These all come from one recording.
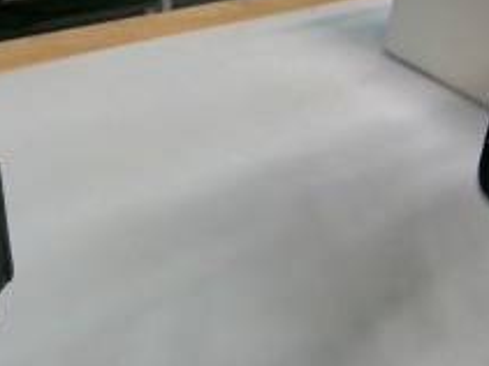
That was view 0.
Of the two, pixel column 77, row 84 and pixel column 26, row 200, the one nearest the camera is pixel column 26, row 200.
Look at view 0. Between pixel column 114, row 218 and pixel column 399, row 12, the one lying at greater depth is pixel column 399, row 12.
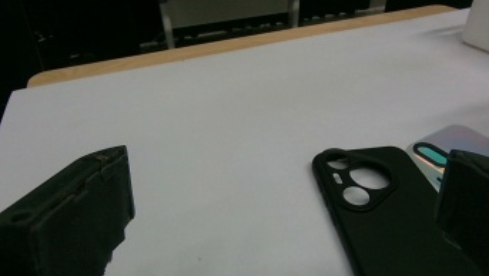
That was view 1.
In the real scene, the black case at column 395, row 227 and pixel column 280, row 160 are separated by 101 millimetres, point to point.
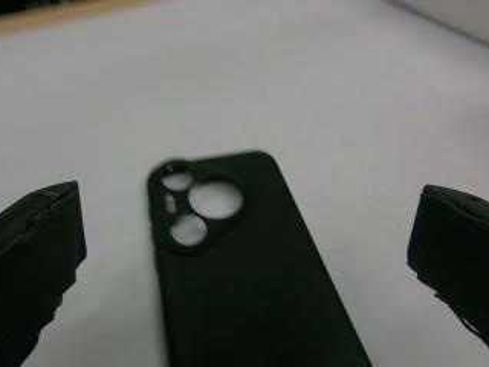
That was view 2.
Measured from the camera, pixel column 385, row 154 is 225 millimetres away.
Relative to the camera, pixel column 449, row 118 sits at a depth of 254 millimetres.
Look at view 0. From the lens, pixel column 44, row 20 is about 1953 millimetres away.
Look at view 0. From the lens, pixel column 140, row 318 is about 226 millimetres away.
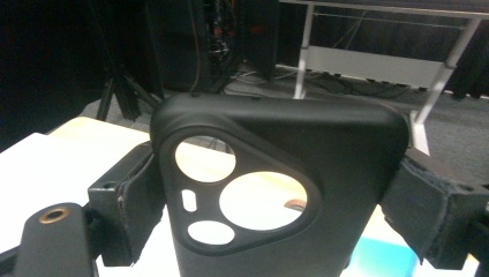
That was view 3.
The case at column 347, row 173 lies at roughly 80 millimetres from the camera.
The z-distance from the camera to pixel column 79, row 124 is 575 millimetres.
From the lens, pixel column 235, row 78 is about 2062 millimetres away.
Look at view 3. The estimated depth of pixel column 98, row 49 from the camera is 1344 millimetres.
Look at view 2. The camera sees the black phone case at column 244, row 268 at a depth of 153 millimetres.
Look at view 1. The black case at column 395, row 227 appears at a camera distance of 184 millimetres.
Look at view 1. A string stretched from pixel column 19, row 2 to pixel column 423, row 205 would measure 1375 millimetres.
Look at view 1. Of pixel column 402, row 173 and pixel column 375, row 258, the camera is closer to pixel column 375, row 258.
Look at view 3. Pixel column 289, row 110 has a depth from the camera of 73 millimetres.
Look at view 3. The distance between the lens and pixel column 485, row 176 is 1282 millimetres.
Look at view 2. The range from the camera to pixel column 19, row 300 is 60 millimetres.
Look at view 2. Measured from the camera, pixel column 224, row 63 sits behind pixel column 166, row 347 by 152 millimetres.
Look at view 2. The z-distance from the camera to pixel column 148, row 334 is 140 millimetres.
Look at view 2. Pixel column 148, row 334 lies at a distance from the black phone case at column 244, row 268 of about 50 millimetres.
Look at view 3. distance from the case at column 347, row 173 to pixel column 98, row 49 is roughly 1582 millimetres
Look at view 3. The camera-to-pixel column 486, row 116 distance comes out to 1650 millimetres.
